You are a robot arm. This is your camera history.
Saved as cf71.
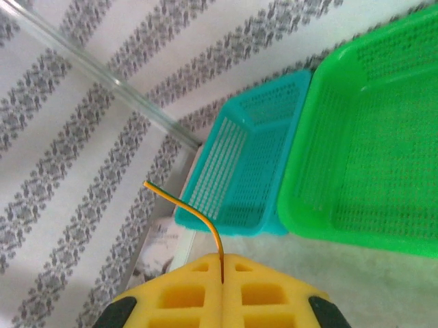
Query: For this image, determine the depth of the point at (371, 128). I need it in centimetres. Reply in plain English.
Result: Maybe 47.1 cm.
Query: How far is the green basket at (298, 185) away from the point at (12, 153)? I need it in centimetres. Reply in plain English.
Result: The distance is about 64.4 cm.
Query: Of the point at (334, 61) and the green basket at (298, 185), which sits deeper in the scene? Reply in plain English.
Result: The point at (334, 61) is farther.
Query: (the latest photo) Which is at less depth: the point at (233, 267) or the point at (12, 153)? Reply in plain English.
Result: The point at (233, 267).
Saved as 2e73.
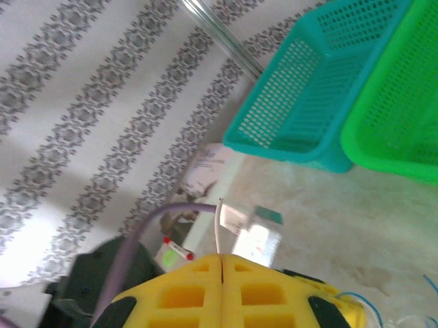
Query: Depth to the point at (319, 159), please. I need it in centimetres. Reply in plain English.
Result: It's roughly 33.9 cm from the lens.
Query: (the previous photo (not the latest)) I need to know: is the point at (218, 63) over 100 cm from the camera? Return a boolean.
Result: false
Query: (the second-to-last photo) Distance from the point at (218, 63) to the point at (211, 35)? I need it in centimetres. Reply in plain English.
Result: roughly 7.1 cm
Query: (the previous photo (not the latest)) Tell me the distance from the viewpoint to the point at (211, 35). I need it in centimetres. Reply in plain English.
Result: It's roughly 57.7 cm from the lens.
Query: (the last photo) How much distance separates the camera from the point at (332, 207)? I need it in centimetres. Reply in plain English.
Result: 40.2 cm or so.
